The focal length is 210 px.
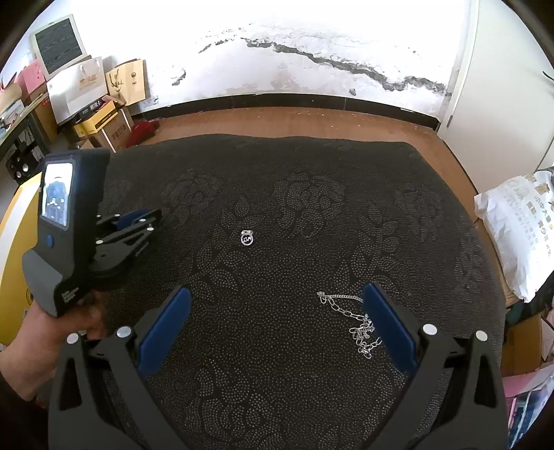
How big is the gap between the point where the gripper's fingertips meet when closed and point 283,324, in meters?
0.070

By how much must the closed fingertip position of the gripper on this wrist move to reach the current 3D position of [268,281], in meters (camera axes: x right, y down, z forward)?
(-0.010, 0.016, 0.071)

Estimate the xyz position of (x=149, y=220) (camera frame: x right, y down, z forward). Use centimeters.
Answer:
(-14.1, -0.7, 20.3)

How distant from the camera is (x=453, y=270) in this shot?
0.191 metres

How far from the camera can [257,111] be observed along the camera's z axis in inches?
50.72

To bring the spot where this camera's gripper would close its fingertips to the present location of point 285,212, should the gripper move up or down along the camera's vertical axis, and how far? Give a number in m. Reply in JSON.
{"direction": "up", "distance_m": 0.053}

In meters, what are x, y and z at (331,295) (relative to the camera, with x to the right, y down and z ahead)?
(0.050, 0.065, 0.188)

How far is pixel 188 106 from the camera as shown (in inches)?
51.20

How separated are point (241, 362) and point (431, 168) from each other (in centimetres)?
40.4

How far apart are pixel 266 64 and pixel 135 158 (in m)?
1.173

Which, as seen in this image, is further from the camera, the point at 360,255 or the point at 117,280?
the point at 360,255

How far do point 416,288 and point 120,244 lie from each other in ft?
0.934

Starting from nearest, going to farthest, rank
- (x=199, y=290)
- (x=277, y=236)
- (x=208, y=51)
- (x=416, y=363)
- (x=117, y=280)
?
(x=416, y=363) → (x=117, y=280) → (x=199, y=290) → (x=277, y=236) → (x=208, y=51)

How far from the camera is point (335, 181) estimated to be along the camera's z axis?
0.274m

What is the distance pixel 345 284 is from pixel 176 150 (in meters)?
0.344

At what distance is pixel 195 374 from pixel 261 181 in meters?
0.239

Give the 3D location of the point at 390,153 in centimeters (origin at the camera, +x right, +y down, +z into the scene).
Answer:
(19.3, -12.6, 31.4)

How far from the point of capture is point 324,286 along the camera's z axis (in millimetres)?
195

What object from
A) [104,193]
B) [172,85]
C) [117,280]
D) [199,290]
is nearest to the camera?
[117,280]

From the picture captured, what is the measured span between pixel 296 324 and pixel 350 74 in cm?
146.9

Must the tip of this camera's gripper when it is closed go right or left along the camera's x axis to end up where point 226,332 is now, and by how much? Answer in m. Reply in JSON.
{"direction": "left", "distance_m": 0.048}

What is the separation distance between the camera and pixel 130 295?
18.8cm

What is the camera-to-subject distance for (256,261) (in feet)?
0.698

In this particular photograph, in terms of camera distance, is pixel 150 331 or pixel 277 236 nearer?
pixel 150 331

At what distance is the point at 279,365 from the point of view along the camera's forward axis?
15.5 centimetres

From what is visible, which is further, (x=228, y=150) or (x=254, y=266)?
(x=228, y=150)

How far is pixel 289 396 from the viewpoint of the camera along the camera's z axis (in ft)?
0.453
